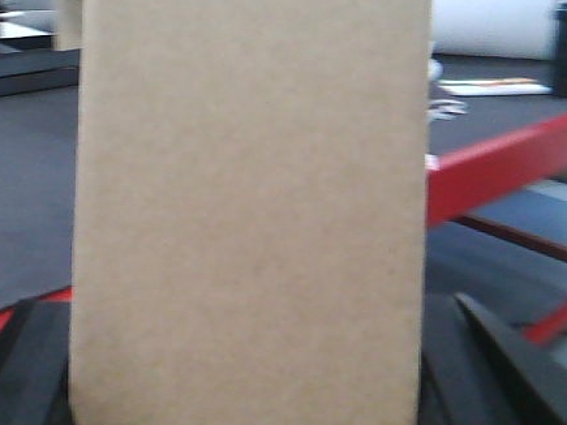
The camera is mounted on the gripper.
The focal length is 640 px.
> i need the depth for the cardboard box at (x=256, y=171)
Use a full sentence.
The camera is separated from the cardboard box at (x=256, y=171) by 9 centimetres.
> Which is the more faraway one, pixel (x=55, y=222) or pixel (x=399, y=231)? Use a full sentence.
Between pixel (x=55, y=222) and pixel (x=399, y=231), the greater distance from the camera belongs to pixel (x=55, y=222).
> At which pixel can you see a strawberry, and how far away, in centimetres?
I don't see any strawberry in this image.
